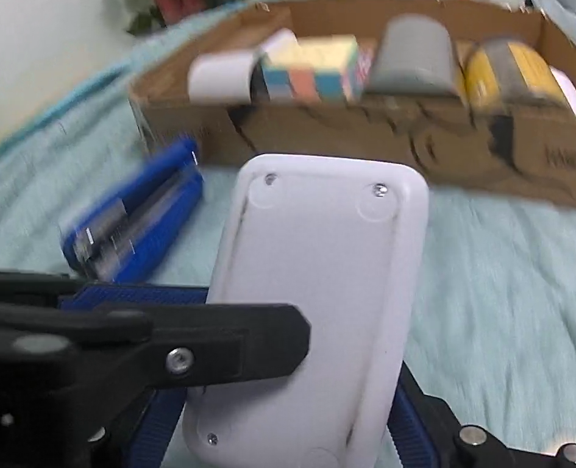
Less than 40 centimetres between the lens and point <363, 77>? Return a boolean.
True
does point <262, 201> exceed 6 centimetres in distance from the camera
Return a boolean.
True
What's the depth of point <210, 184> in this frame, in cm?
30.3 centimetres.
